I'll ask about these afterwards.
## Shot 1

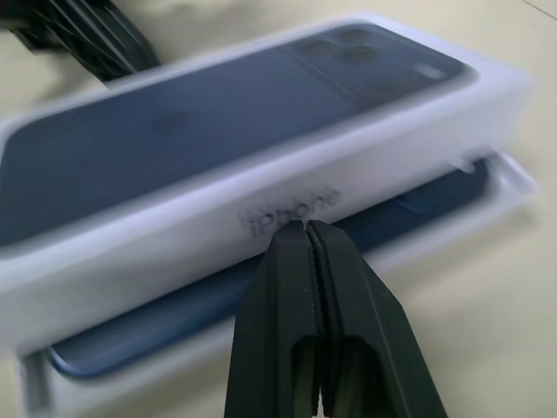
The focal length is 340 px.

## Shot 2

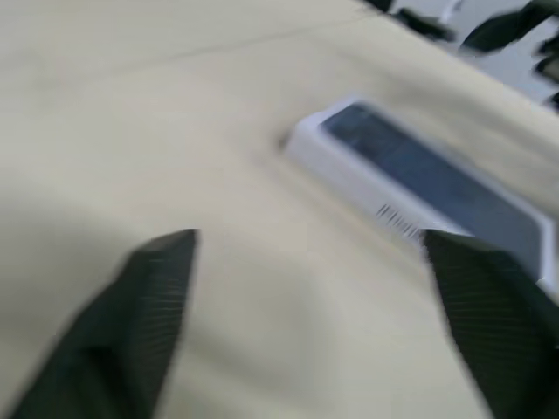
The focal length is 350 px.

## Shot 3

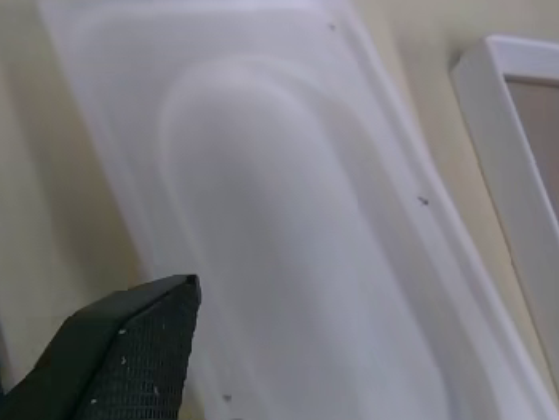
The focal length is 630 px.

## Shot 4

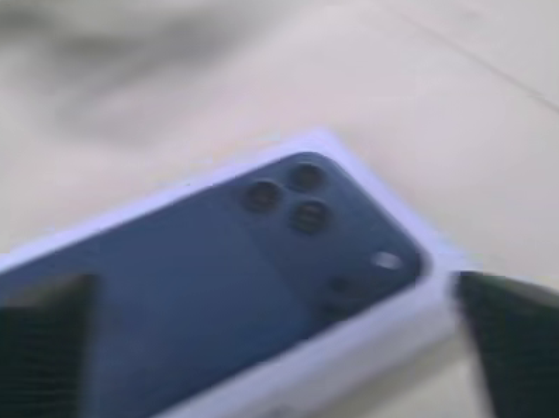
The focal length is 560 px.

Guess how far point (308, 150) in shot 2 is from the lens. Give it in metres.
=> 0.226 m
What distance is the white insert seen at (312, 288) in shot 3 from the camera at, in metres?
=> 0.161 m
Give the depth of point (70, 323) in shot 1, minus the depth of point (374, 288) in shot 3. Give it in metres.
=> -0.081 m
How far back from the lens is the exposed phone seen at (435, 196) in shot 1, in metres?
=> 0.114 m
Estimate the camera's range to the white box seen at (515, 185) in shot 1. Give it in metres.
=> 0.124 m
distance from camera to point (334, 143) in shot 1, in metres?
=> 0.092 m
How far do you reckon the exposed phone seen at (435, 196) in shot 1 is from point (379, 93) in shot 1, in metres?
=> 0.039 m
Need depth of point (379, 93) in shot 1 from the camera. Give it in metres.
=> 0.105 m
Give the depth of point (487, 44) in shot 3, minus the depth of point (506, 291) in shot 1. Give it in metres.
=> 0.099 m
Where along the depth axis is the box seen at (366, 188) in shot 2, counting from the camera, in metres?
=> 0.213 m
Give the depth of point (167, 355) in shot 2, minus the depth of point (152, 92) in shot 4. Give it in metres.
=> -0.234 m
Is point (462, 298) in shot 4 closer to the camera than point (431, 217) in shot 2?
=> yes
